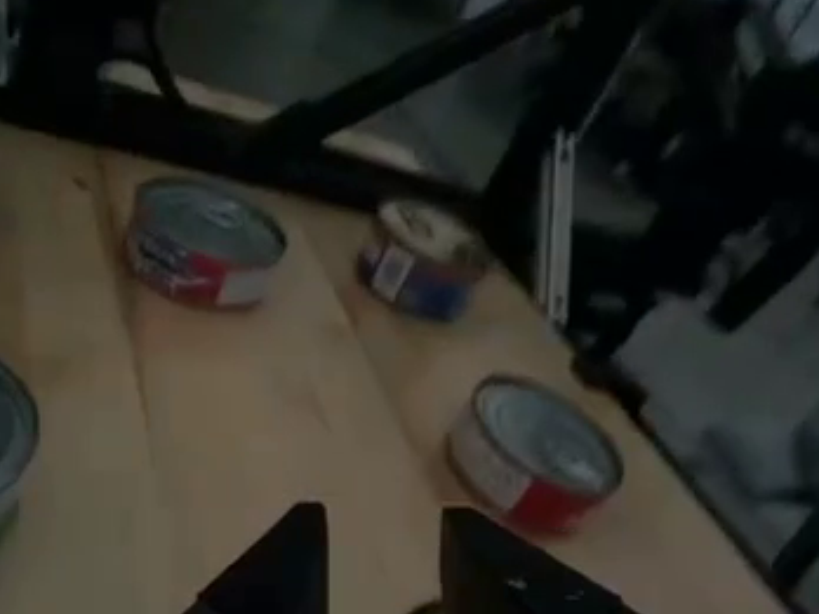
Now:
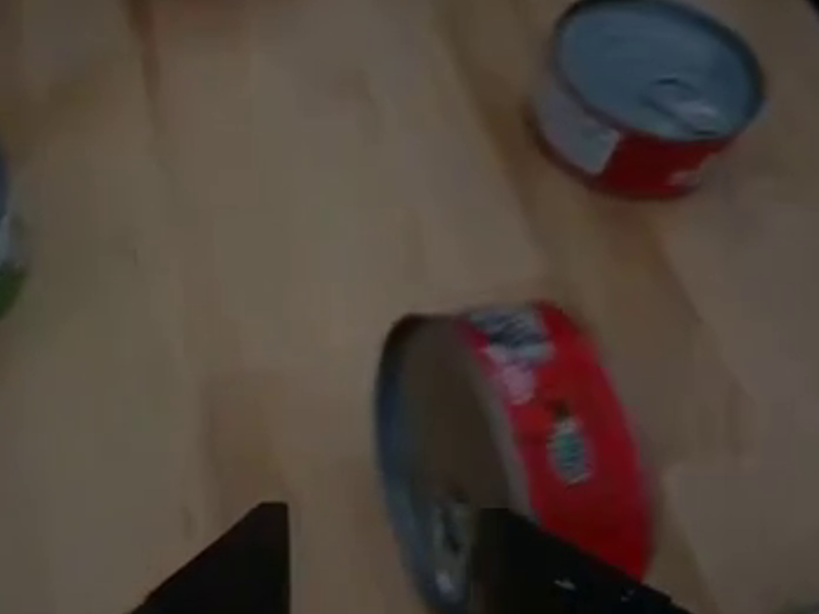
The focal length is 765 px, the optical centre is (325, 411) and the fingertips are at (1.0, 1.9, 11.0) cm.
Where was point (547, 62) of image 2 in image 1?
[470, 414]
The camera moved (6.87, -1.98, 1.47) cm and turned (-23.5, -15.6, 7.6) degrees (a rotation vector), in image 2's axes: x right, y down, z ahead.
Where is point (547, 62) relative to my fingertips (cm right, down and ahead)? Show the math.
Match in image 1: (470, 414)
Lens distortion: small
With the camera's turn undone = (470, 414) rotated by (23.5, 15.6, -7.6) degrees = (709, 23)
Disparity in x = 709 - 547 = 162 px
Pixels from centre = 709 - 325 = 384 px
Depth = (focal length * move right - pixels from centre * move ahead) / disparity = (765 * 6.87 - 384 * 1.47) / 162 = (5255.55 - 564.48) / 162 = 4691.07 / 162 = 29.0 cm
Right of the camera: about 8.5 cm
Down from the camera: about -13.4 cm
From the fingertips = (right, down, depth) - fingertips = (8.5, -13.4, 29.0) - (1.0, 1.9, 11.0) = (7.5, -15.3, 18.0) cm
Between the fingers? no
